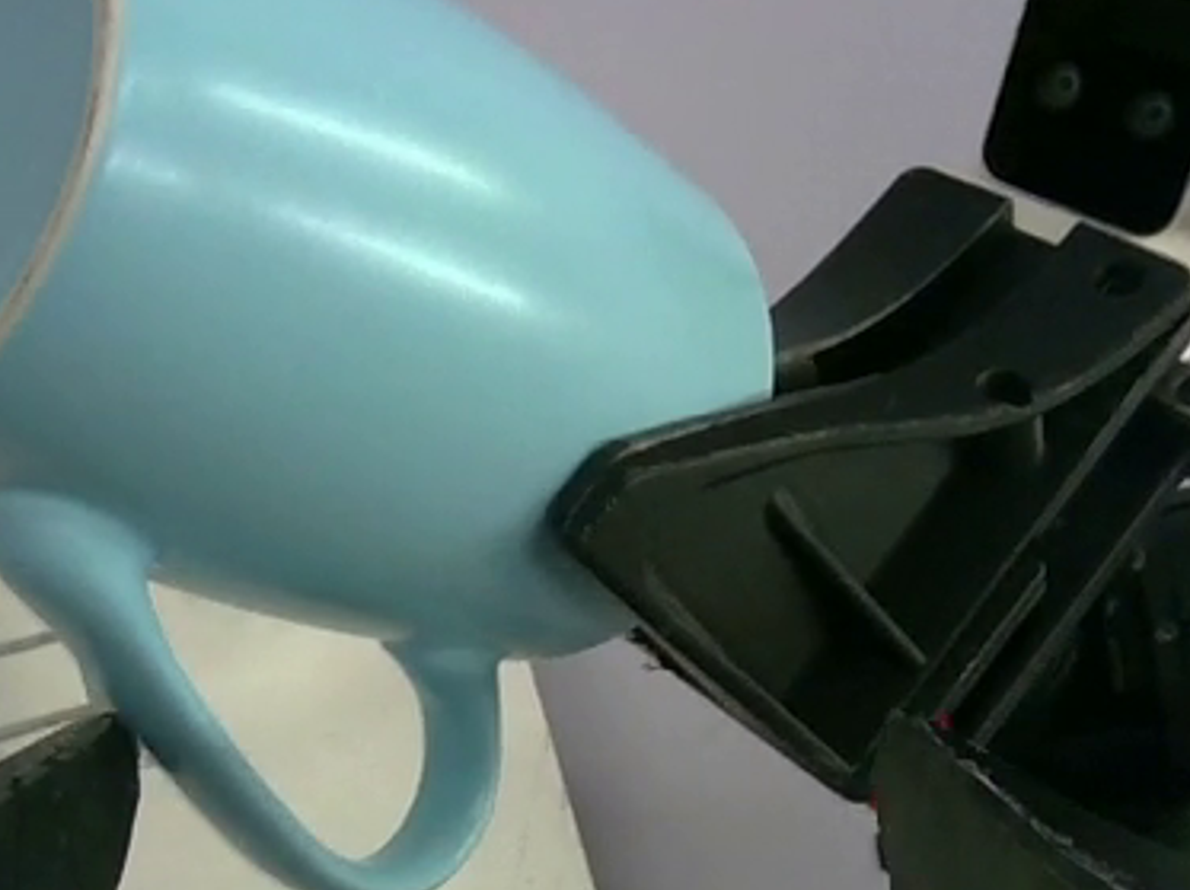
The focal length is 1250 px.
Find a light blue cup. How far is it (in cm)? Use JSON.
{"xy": [196, 244], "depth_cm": 11.3}
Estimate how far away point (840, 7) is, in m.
0.708
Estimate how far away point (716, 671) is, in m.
0.176
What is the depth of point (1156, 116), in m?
0.226
